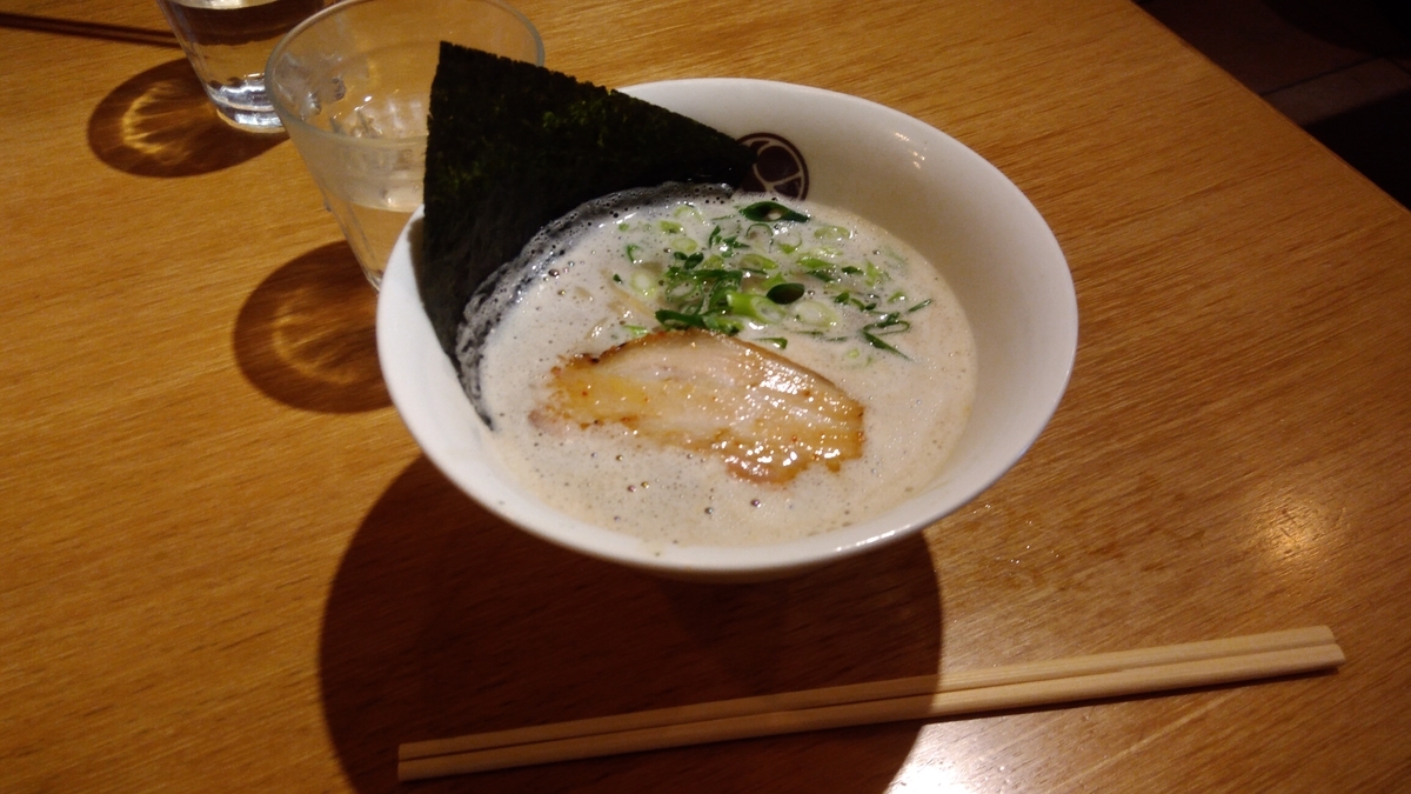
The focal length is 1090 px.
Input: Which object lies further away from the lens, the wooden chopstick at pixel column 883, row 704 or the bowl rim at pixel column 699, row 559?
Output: wooden chopstick
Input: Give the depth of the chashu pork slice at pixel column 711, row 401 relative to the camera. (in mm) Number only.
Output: 300
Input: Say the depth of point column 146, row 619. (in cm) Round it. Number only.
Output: 32
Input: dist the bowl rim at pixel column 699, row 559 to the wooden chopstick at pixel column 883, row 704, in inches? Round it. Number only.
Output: 4
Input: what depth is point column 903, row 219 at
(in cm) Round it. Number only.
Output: 34
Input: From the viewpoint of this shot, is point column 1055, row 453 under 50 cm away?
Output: Yes.
